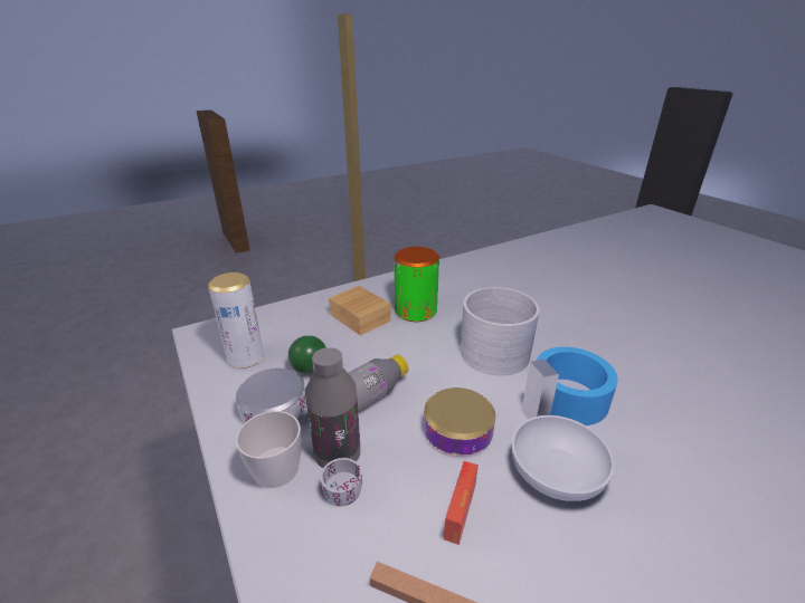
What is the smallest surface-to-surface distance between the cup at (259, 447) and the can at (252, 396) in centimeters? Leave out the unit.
2.6
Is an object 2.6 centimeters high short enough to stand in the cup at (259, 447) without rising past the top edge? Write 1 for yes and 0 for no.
1
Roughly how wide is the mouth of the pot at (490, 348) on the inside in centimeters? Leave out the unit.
9.8
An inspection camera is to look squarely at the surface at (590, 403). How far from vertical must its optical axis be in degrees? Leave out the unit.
90
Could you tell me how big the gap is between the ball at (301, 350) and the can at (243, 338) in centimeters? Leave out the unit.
5.0
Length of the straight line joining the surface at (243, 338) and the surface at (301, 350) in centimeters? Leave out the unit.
8.8
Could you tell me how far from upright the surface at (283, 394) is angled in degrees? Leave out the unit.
90
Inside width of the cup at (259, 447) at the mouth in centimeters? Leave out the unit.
6.2
